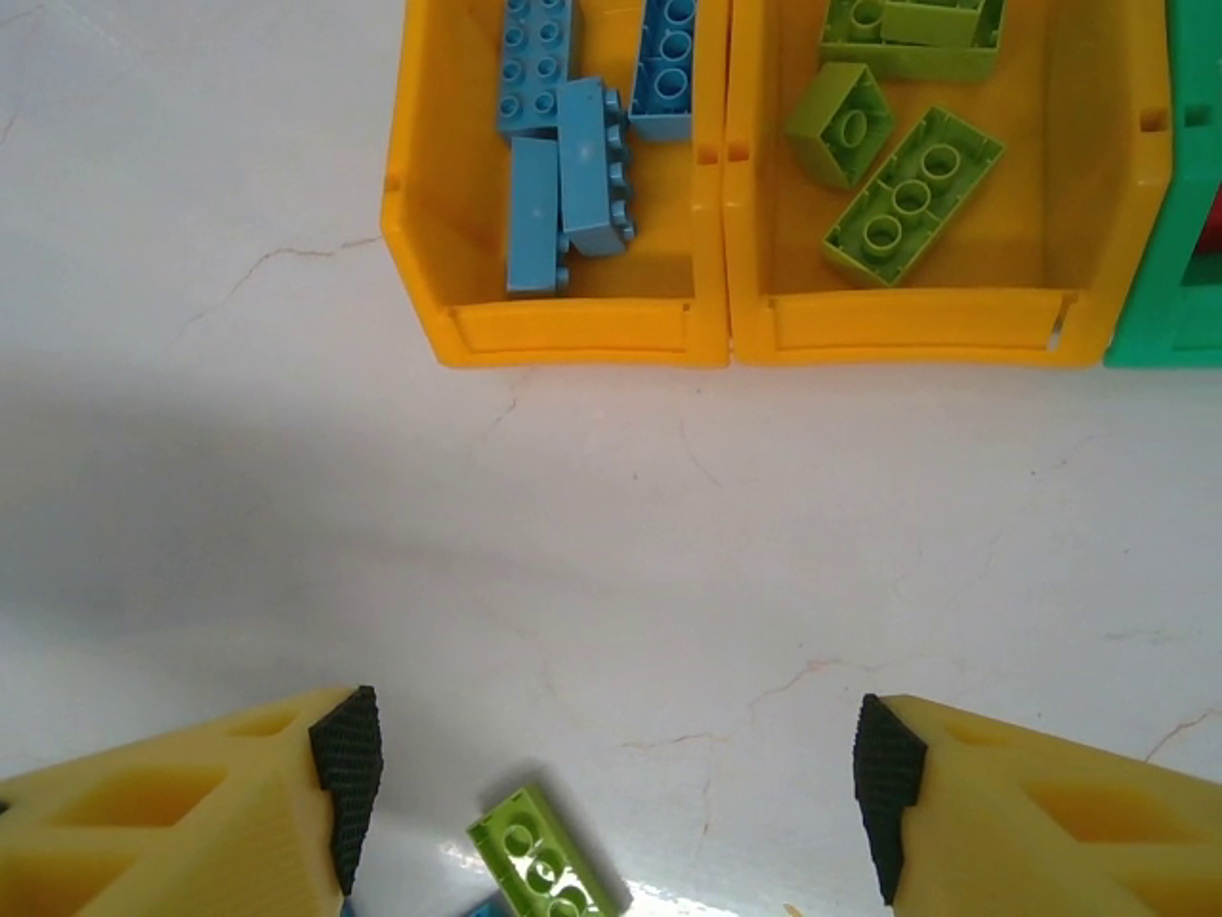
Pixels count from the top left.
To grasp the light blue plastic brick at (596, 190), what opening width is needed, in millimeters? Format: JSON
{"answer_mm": 26}
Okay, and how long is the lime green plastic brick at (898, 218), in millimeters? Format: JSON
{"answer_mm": 66}
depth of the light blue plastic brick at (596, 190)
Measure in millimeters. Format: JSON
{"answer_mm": 292}
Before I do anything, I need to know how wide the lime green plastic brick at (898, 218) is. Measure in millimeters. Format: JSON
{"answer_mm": 31}
